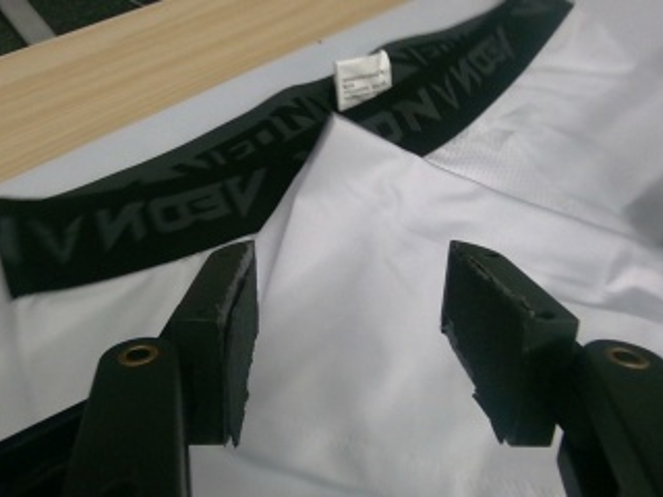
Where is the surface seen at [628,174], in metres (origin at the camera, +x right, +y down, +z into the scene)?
(0.150, -0.037, 0.232)

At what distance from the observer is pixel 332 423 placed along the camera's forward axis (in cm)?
15.5

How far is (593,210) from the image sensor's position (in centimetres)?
21.7

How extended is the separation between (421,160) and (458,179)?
0.064 feet

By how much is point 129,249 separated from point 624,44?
311 millimetres

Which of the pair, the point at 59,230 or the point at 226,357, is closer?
the point at 226,357

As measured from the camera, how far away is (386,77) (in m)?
0.213

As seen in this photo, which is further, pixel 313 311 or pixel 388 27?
pixel 388 27

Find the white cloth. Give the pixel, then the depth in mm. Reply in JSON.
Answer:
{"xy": [361, 208], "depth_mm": 196}

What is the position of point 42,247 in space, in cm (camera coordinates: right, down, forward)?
(-10.4, 0.0, 15.6)

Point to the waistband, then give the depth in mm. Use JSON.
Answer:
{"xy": [131, 222], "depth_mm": 171}

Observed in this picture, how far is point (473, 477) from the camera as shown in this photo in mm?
155

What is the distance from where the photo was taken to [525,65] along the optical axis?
25.5cm

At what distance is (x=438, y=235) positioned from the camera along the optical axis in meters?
0.197

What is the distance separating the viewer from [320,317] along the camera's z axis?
0.172 m

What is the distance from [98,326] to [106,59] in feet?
0.537

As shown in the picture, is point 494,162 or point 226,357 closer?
point 226,357

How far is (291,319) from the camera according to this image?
0.556 ft

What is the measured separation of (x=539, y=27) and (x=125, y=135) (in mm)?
245
